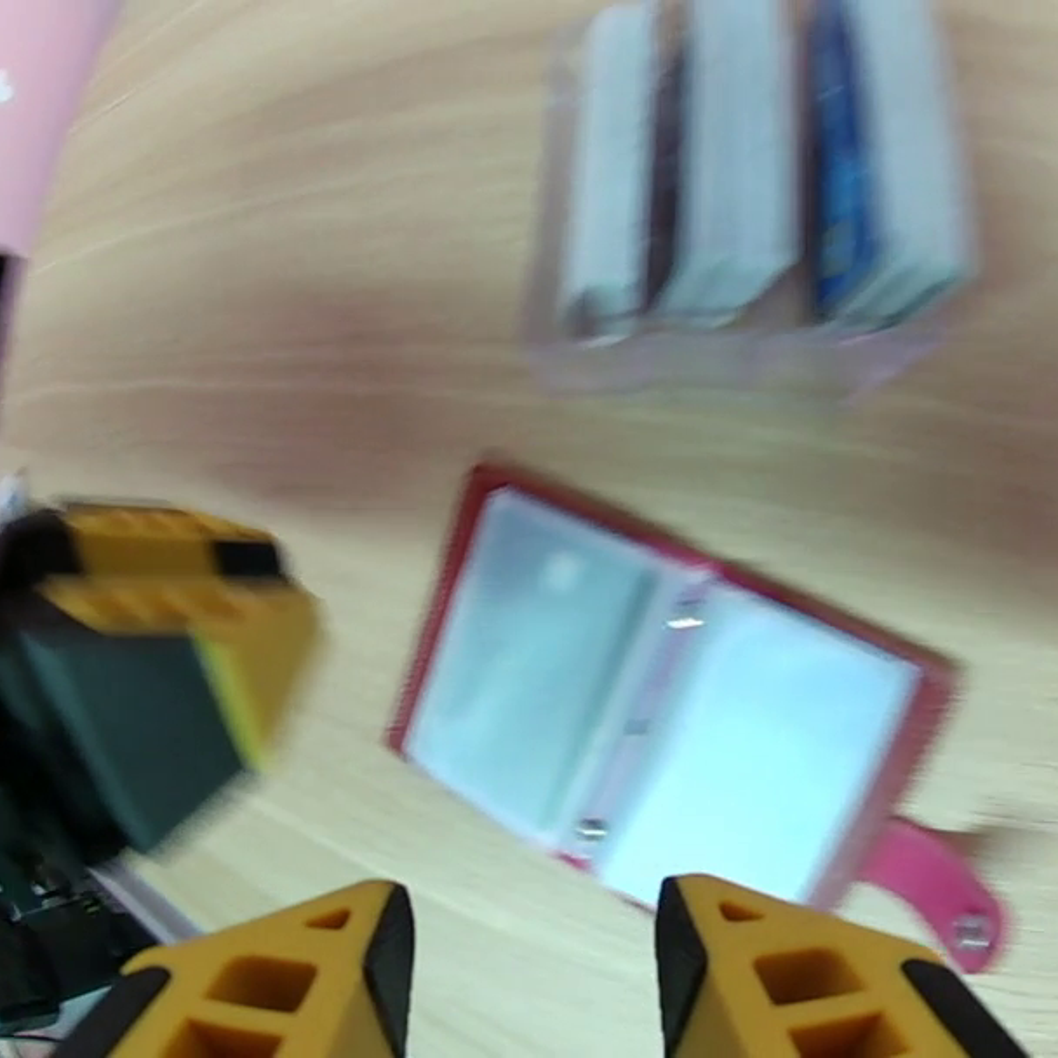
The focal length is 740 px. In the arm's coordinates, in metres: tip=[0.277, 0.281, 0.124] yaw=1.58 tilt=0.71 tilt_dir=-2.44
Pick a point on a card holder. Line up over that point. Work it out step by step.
Card holder: at (653, 710)
Going straight down, the gripper lands at: (731, 745)
Error right in the picture: about -0.022 m
Error up in the picture: about 0.009 m
Picture right, in the arm's axes = (cos(yaw), sin(yaw)) = (cos(1.58), sin(1.58)) = (-0.009, 1.000)
Picture up, in the arm's axes = (-sin(yaw), cos(yaw)) = (-1.000, -0.009)
Move = error right * picture right + error up * picture up = -0.022 * (-0.009, 1.000) + 0.009 * (-1.000, -0.009) = (-0.009, -0.022) m
New position = tip + move = (0.277, 0.281) + (-0.009, -0.022) = (0.268, 0.259) m
Distance to move = sqrt((-0.009)^2 + (-0.022)^2) = 0.024 m
Lined up to begin with (within 0.02 m)? 0.024 >= 0.02, so no
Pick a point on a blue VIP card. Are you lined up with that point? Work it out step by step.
Blue VIP card: at (846, 237)
Going straight down, the gripper lands at: (731, 745)
Error right in the picture: about 0.041 m
Error up in the picture: about 0.109 m
Picture right, in the arm's axes = (cos(yaw), sin(yaw)) = (cos(1.58), sin(1.58)) = (-0.009, 1.000)
Picture up, in the arm's axes = (-sin(yaw), cos(yaw)) = (-1.000, -0.009)
Move = error right * picture right + error up * picture up = 0.041 * (-0.009, 1.000) + 0.109 * (-1.000, -0.009) = (-0.109, 0.040) m
New position = tip + move = (0.277, 0.281) + (-0.109, 0.040) = (0.168, 0.321) m
Distance to move = sqrt((-0.109)^2 + 0.040^2) = 0.116 m
Lined up (within 0.02 m)? 0.116 >= 0.02, so no
